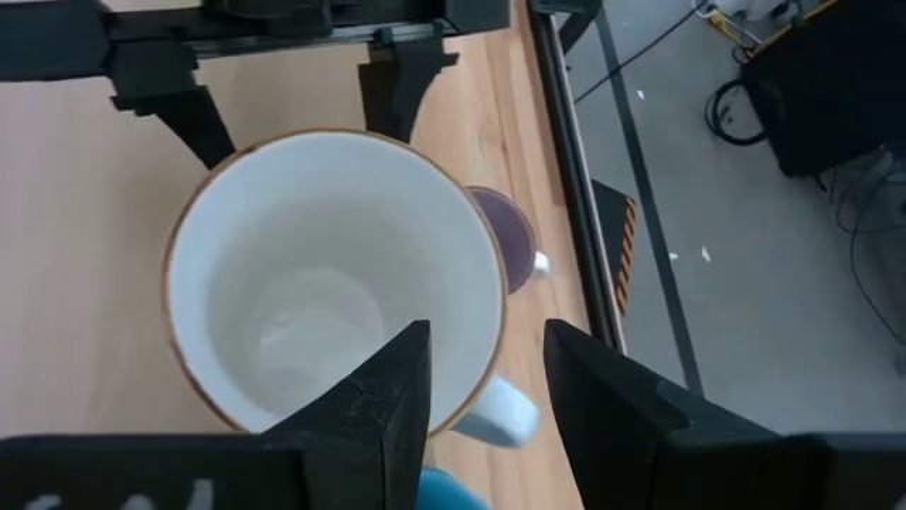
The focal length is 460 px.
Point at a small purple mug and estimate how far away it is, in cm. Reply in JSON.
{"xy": [527, 262], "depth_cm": 35.2}
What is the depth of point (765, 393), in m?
1.663
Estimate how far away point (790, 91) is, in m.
1.943
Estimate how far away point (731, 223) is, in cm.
186.0
